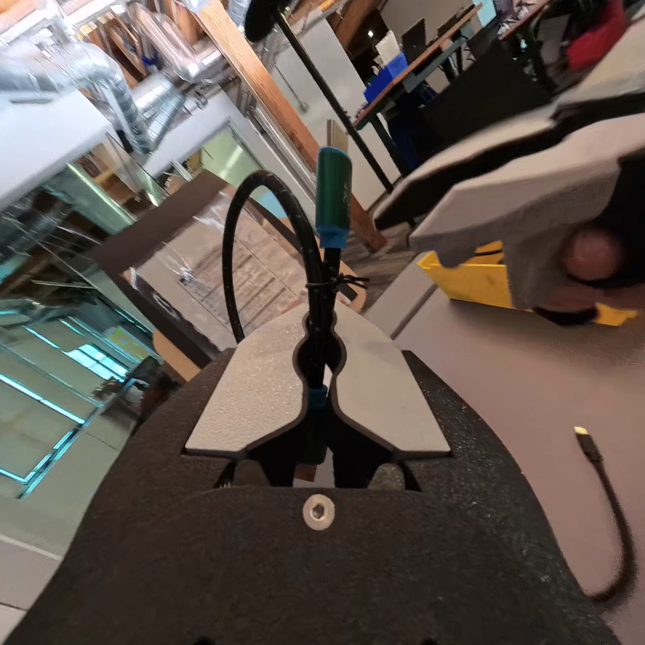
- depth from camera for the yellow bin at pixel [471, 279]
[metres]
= 0.435
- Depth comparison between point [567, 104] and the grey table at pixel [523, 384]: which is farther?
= grey table at pixel [523, 384]
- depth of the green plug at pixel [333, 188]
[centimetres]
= 9.3
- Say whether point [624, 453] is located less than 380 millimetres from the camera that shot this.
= Yes
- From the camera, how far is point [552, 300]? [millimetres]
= 137
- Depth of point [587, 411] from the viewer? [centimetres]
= 27.9
